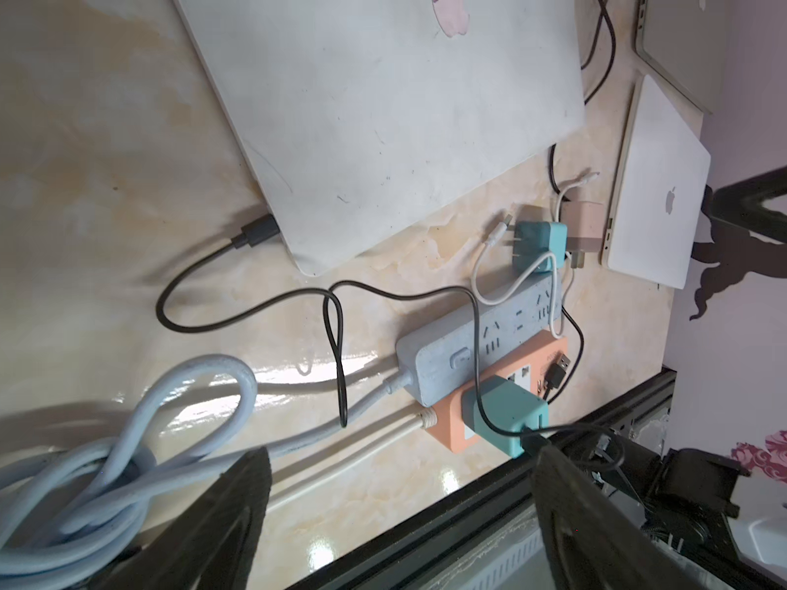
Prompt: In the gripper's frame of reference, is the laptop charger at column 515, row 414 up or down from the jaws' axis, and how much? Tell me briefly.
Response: It's 81 mm down.

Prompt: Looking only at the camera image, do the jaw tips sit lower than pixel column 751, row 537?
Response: No.

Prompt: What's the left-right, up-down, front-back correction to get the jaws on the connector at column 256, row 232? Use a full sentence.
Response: The move that takes the tool tip to the connector at column 256, row 232, in its own frame, is 69 mm to the left, 37 mm up and 95 mm forward.

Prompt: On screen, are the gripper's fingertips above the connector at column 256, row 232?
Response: No.

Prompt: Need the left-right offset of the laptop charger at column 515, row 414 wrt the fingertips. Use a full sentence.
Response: Centering the tool tip on the laptop charger at column 515, row 414 calls for a sideways translation of 79 mm to the right.

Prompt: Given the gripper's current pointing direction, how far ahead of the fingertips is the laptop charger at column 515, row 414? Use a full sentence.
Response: The laptop charger at column 515, row 414 lies ahead of the gripper tips, along the gripper axis, by 96 mm.

